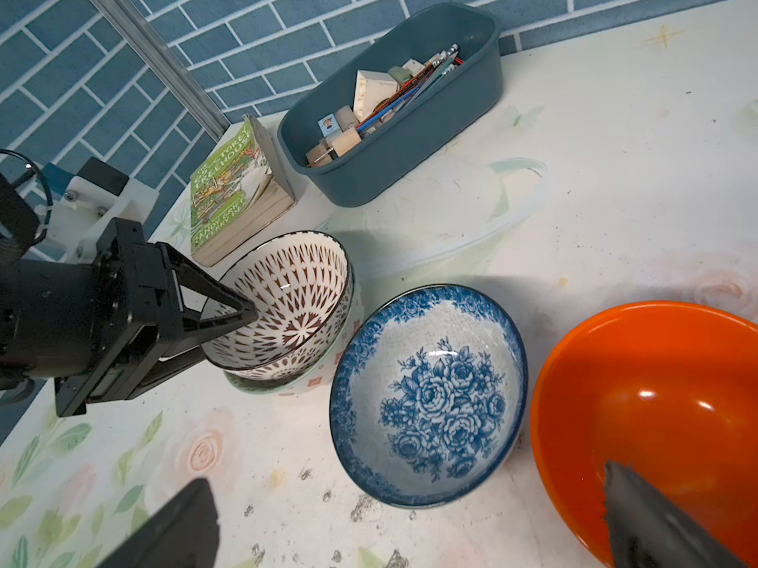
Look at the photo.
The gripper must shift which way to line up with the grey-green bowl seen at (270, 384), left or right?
Left.

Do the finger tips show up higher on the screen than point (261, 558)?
Yes.

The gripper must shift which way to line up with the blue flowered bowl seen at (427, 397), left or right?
Right.

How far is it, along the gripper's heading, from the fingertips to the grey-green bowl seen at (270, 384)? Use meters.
I'd say 0.145 m.

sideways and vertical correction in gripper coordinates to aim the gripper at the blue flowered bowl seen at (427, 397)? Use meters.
The gripper should go 0.016 m right and 0.108 m down.

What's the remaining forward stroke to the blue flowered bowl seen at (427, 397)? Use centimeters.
Roughly 14.0 cm.

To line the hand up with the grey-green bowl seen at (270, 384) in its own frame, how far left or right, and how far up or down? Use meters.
The in-plane displacement from the gripper axis to the grey-green bowl seen at (270, 384) amounts to 0.090 m left and 0.104 m down.

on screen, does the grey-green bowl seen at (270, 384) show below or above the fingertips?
In the image, the grey-green bowl seen at (270, 384) is above the fingertips.

